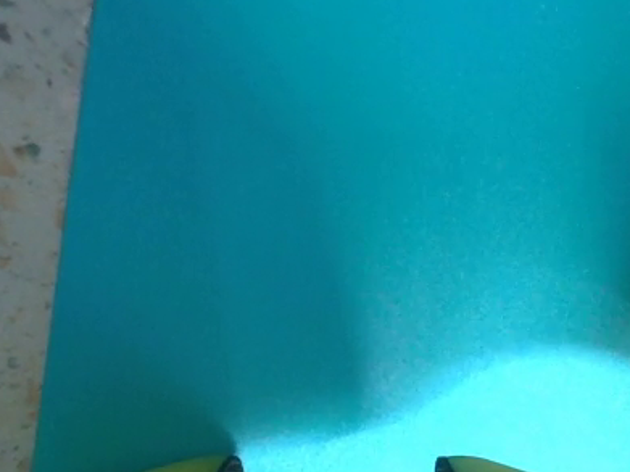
### Is pixel (x=10, y=2) located more distant from the camera compared to pixel (x=279, y=219)?
(A) No (B) Yes
A

### Is pixel (x=205, y=8) located more distant from the camera compared to pixel (x=596, y=250)?
(A) No (B) Yes
A

### How far back from the lens is pixel (x=332, y=276)?
(A) 0.087 metres (B) 0.042 metres (C) 0.010 metres (D) 0.021 metres
A

### how far is it pixel (x=178, y=221) to pixel (x=332, y=276)
I need it in metres.
0.023 metres

### So how far away from us is pixel (x=207, y=165) in this picture?
(A) 0.039 metres (B) 0.075 metres
B

